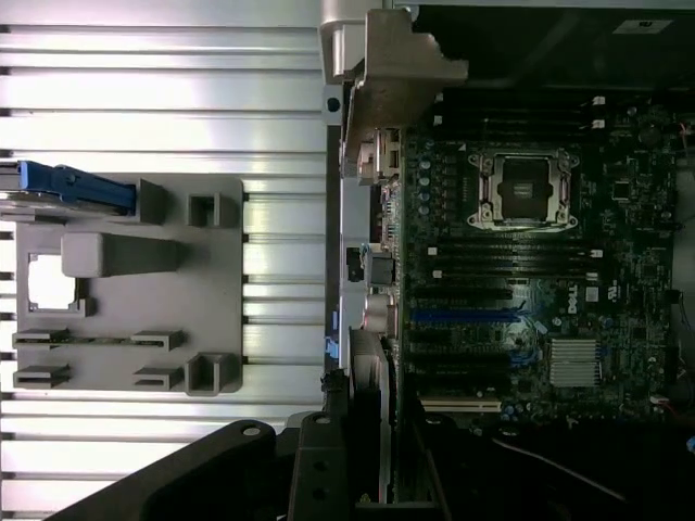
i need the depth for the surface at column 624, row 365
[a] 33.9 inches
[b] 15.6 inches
b
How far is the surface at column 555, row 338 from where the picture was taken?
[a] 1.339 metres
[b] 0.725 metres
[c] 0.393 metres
c
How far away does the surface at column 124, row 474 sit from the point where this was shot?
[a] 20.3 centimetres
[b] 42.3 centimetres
b
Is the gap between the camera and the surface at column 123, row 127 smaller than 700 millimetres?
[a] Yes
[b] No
a
